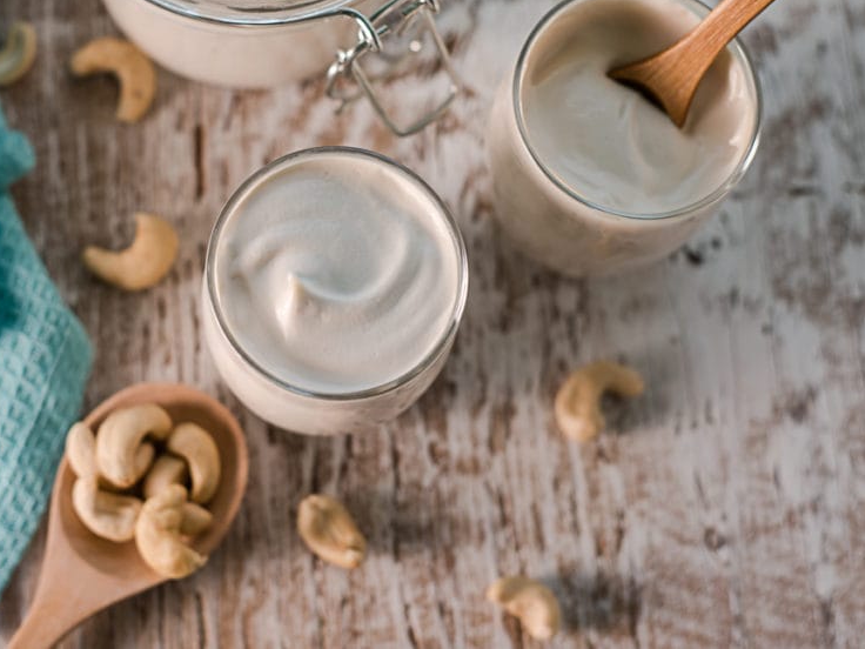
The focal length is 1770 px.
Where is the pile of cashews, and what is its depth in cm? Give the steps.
Location: (145, 484)
Opposite edges: (104, 420), (200, 567)
Apparent size = √((200 - 104)² + (567 - 420)²) = 176 px
Actual size ≈ 4.9 cm
Distance from the camera = focal length × actual size / apparent size = 1770 × 4.9 / 176 = 49.3 cm
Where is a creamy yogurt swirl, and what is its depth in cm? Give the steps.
Location: (336, 271)
Opposite edges: (214, 249), (460, 295)
Apparent size = √((460 - 214)² + (295 - 249)²) = 250 px
Actual size ≈ 6.7 cm
Distance from the camera = focal length × actual size / apparent size = 1770 × 6.7 / 250 = 47.4 cm
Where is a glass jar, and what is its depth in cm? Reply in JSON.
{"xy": [568, 208], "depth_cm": 48.7}
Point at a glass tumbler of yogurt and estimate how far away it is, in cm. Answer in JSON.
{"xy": [614, 135], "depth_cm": 50.1}
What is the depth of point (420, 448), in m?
0.529
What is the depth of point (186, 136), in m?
0.548
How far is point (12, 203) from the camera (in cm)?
53.4
